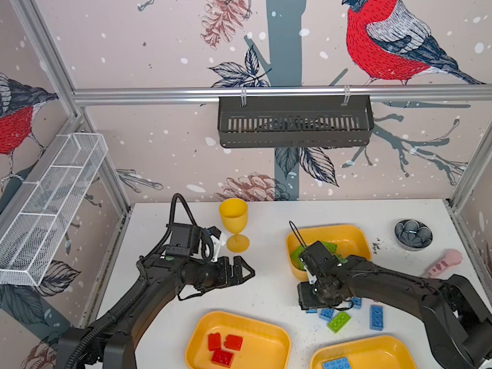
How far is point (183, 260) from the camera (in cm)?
65.8
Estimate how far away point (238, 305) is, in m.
0.99
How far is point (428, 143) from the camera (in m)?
1.12
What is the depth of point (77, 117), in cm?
98.2
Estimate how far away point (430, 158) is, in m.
1.17
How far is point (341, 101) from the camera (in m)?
0.96
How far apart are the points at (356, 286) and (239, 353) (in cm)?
38.7
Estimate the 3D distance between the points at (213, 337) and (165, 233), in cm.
34.3
